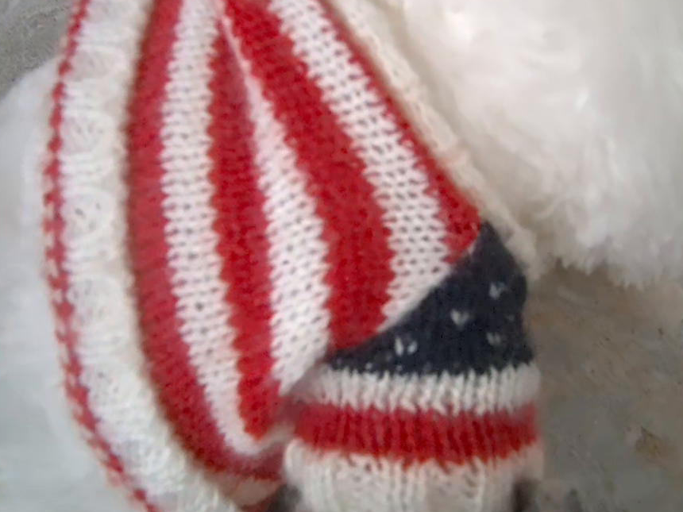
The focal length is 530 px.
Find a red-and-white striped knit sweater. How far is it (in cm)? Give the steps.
Pixel: (291, 290)
Edges: (46, 269), (477, 210)
Size in the image = √((477 - 46)² + (269 - 210)²) = 435 px
True size ≈ 6.8 cm
Distance = focal length · true size / size in the image = 530 · 6.8 / 435 = 8.3 cm
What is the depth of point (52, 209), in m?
0.086
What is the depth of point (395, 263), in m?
0.082
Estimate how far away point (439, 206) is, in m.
0.082
